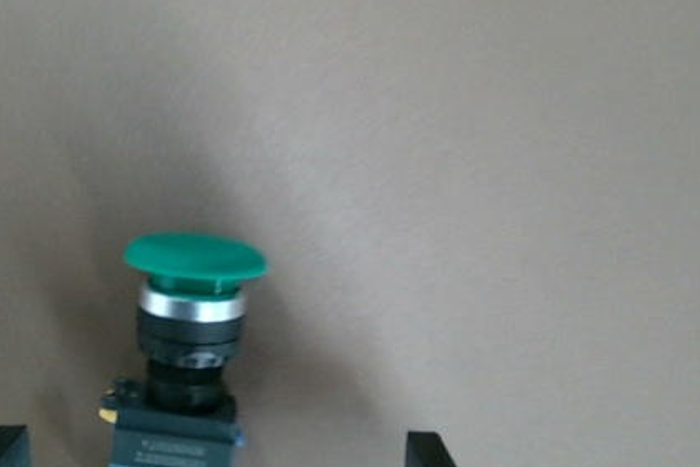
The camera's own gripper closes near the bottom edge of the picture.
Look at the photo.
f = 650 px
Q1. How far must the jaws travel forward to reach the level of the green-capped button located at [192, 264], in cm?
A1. 0.5

